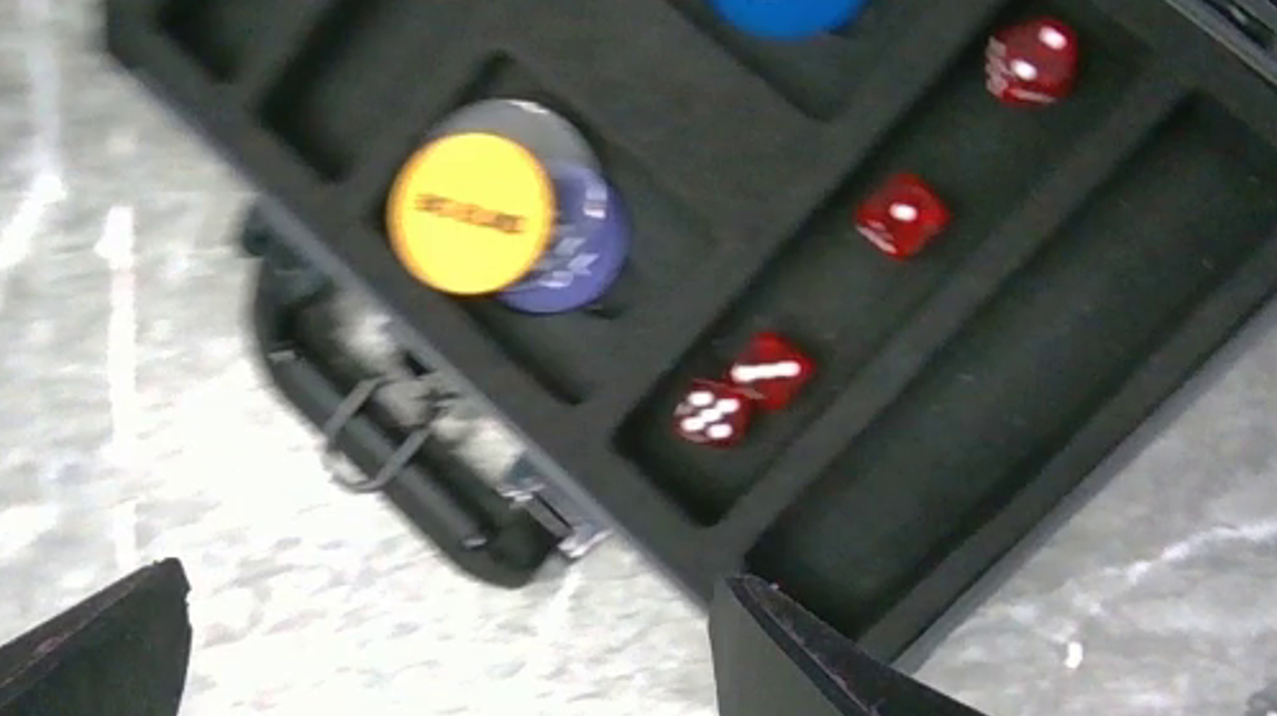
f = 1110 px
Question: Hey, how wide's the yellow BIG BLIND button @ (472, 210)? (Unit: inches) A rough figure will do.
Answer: 2

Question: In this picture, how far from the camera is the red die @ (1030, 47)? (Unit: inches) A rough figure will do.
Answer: 12

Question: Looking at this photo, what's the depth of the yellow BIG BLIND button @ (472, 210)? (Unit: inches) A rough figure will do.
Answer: 13

